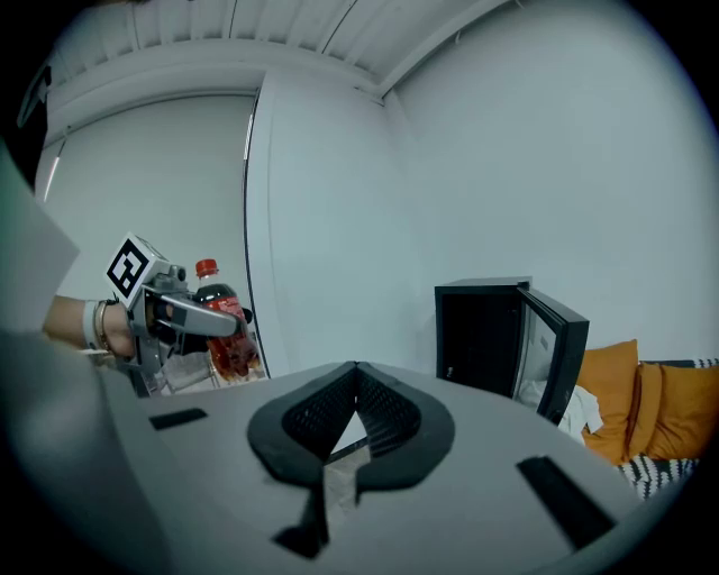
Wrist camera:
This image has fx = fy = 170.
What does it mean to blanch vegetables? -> Boil briefly, then chill in ice water.
What's the camera's distance to the boxy black fridge @ (485,335)? -> 80.9 centimeters
Is it point (262,245) or point (331,290) that's farther from the camera? -> Point (331,290)
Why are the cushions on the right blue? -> They're not blue, they're mustard-orange.
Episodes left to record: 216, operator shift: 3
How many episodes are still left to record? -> 216 episodes
Let me know whether point (227,218) is farther from the camera than 60 centimeters. -> Yes
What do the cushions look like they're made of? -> They look like they're made of soft fabric.
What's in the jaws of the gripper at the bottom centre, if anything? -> The black jaws at the bottom centre don't appear to be holding any object.
